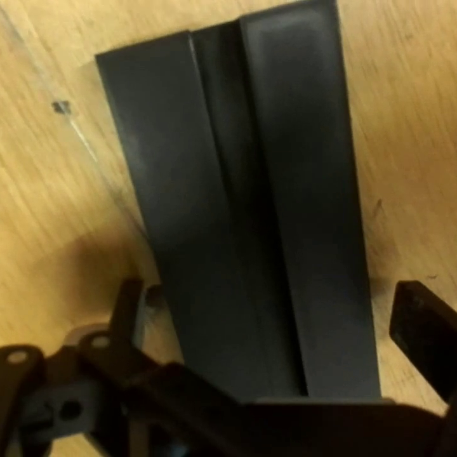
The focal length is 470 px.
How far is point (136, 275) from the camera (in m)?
0.15
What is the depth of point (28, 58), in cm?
12.9
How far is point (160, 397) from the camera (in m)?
0.09
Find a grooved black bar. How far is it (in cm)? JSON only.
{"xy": [291, 33], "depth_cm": 11.9}
